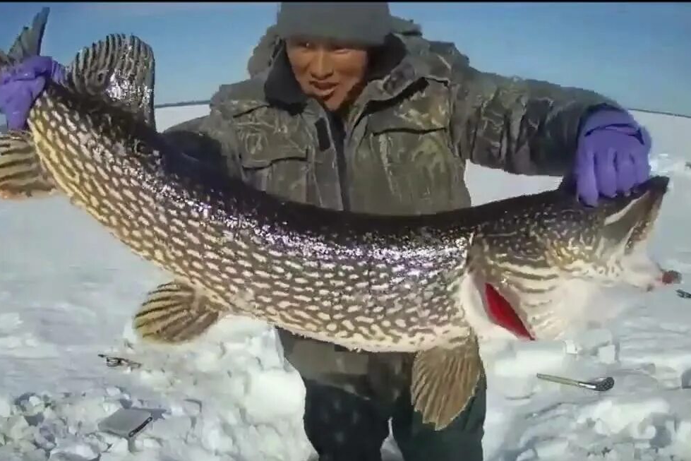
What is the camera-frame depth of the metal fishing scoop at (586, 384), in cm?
185.4
